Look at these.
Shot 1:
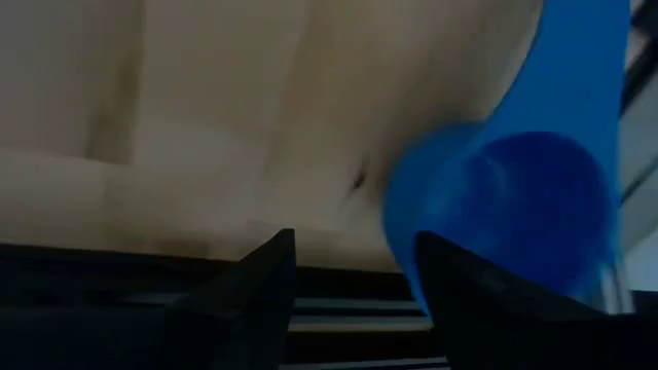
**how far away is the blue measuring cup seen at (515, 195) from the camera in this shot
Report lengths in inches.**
Around 6.0 in.

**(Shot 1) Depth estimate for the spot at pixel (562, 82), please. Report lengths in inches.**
Around 4.0 in.

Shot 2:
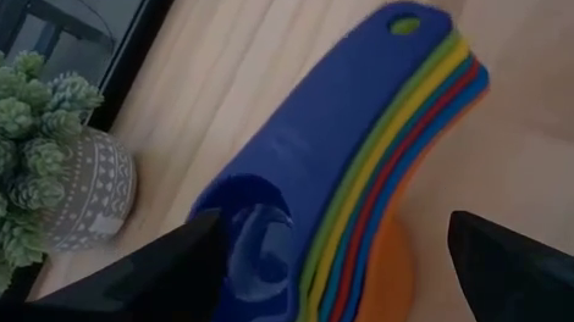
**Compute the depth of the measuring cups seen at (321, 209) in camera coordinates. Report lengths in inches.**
Around 4.5 in.

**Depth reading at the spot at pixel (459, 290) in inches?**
Around 5.8 in.

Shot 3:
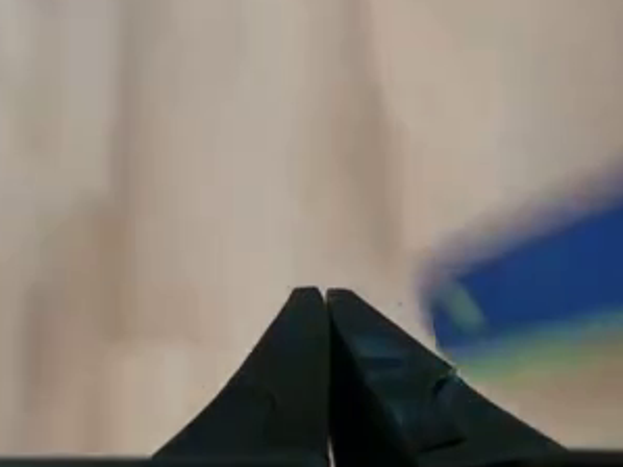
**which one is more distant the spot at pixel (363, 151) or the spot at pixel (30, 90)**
The spot at pixel (30, 90).

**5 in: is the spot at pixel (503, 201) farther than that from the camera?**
Yes.

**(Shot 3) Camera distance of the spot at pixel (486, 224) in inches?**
Around 10.3 in.

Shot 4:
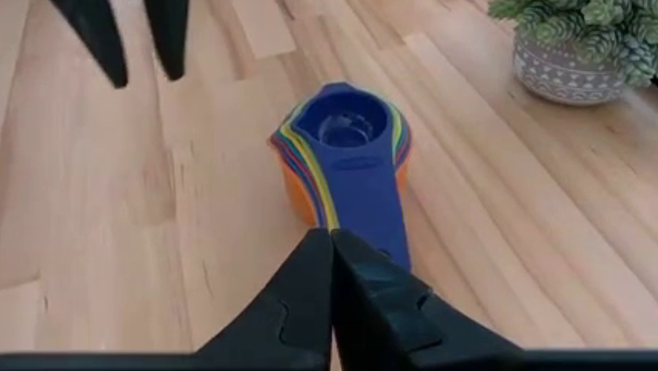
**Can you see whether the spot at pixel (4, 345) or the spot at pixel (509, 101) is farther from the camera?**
The spot at pixel (509, 101).

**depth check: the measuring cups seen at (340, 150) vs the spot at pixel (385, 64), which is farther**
The spot at pixel (385, 64).

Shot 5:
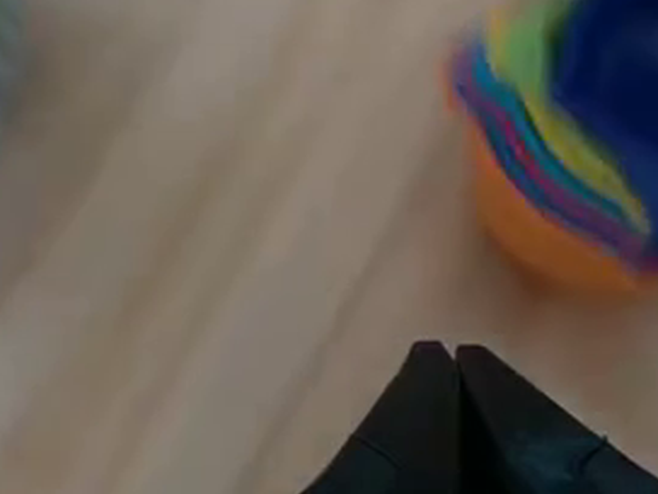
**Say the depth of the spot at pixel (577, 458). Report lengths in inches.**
Around 2.8 in.

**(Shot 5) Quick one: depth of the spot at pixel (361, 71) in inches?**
Around 10.1 in.

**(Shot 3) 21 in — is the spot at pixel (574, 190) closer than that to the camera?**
Yes.

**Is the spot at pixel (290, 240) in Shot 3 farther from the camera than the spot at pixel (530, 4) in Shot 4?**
No.

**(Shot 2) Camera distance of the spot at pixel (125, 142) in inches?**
Around 13.5 in.

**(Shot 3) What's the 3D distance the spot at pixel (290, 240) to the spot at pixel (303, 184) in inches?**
Around 1.0 in.

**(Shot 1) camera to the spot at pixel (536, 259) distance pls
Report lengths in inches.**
Around 5.7 in.

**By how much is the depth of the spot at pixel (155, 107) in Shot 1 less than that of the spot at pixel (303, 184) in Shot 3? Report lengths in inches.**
6.9 in.

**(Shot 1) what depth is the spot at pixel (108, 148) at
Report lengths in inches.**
Around 4.8 in.

